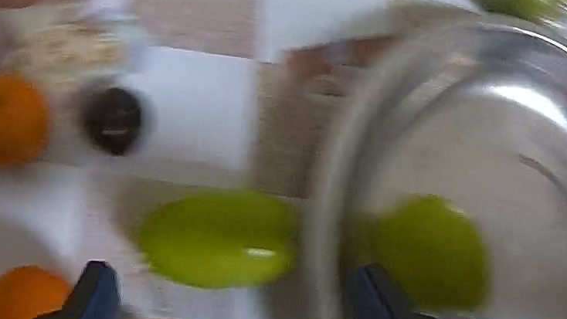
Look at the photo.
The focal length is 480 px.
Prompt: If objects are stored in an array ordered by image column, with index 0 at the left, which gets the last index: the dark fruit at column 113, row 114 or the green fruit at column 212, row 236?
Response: the green fruit

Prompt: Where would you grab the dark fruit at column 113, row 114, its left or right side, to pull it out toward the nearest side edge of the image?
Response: left

